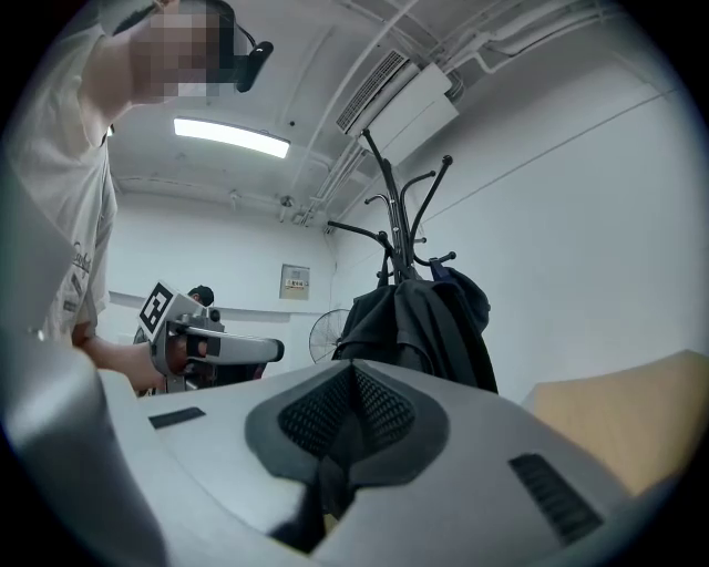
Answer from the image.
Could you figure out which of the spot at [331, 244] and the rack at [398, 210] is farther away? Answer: The spot at [331, 244].
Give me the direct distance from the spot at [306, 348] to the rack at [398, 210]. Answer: 248.1 centimeters.
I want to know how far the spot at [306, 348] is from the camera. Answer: 239.7 centimeters.
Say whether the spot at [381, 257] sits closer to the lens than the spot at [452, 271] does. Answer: No.
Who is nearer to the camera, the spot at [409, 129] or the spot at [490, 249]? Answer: The spot at [490, 249].
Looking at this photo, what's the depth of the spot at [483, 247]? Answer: 101.4 centimeters.
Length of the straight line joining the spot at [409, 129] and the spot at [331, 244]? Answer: 219.2 centimeters.
